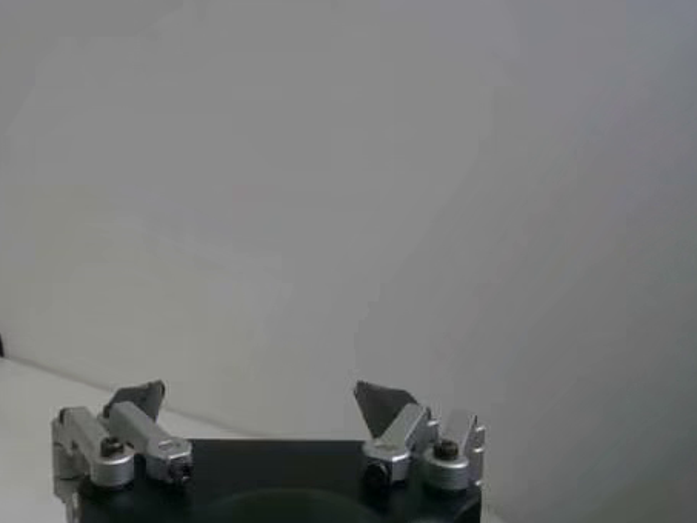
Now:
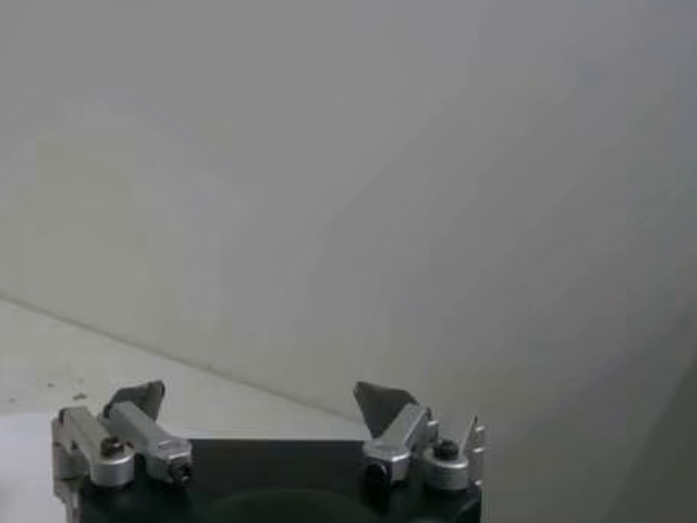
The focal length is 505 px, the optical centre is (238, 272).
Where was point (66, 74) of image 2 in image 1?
[122, 160]
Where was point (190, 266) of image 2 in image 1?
[250, 338]
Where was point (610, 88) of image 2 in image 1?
[673, 137]
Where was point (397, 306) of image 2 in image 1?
[466, 369]
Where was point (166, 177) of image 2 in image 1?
[223, 252]
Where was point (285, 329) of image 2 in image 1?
[351, 397]
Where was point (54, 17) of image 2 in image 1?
[108, 109]
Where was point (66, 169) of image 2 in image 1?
[125, 250]
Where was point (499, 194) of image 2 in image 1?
[564, 250]
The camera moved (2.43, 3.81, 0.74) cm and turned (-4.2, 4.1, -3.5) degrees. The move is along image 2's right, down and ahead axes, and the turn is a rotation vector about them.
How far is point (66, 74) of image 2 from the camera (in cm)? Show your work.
Match in image 1: (122, 160)
Lens distortion: small
With the camera's turn undone = (122, 160) rotated by (4.2, -4.1, 3.5) degrees = (89, 110)
Disparity in y = 110 - 74 = 36 px
Pixels from centre = 110 - 272 = -162 px
Depth = (focal length × move down - pixels from centre × move ahead) / disparity = (505 × 3.81 - (-162) × 0.74) / 36 = (1924.05 - (-119.88)) / 36 = 2043.93 / 36 = 56.8 cm
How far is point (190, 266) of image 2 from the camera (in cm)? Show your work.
Match in image 1: (250, 338)
Lens distortion: small
With the camera's turn undone = (250, 338) rotated by (4.2, -4.1, 3.5) degrees = (211, 300)
Disparity in y = 300 - 266 = 34 px
Pixels from centre = 300 - 272 = 28 px
Depth = (focal length × move down - pixels from centre × move ahead) / disparity = (505 × 3.81 - 28 × 0.74) / 34 = (1924.05 - 20.72) / 34 = 1903.33 / 34 = 56.0 cm
